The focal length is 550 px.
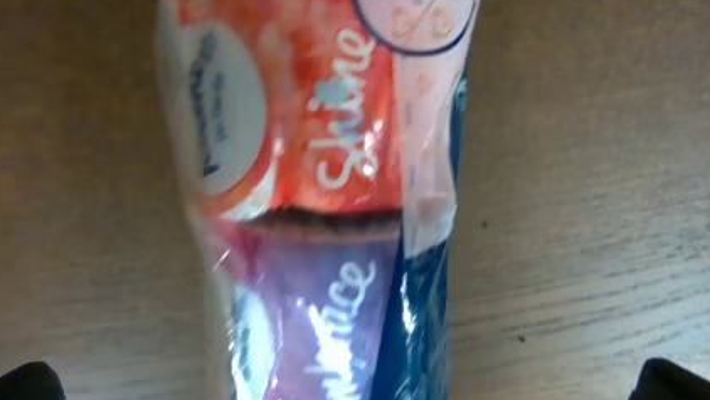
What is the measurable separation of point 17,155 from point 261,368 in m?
0.107

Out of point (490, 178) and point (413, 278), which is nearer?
point (413, 278)

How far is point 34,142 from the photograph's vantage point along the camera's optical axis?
169mm

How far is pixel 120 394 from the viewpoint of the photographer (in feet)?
0.639

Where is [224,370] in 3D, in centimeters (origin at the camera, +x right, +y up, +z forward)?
(-3.1, -4.1, 13.1)

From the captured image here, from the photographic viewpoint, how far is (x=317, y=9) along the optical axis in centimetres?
10.5

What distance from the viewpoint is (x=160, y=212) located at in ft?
0.581

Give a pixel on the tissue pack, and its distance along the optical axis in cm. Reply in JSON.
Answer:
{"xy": [315, 184], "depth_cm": 11.3}

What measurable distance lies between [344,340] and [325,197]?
0.033 meters

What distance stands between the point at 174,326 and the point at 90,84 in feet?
0.274

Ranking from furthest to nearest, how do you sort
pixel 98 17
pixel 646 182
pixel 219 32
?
pixel 646 182 → pixel 98 17 → pixel 219 32

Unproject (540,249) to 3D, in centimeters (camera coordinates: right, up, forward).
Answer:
(6.4, -1.7, 18.7)

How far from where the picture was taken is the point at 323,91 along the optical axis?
0.353 ft

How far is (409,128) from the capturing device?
4.32 inches

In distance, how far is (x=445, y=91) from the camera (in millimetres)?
111

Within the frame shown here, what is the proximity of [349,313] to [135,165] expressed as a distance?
9.2 cm

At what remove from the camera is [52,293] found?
0.183m

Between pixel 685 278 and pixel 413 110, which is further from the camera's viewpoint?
pixel 685 278
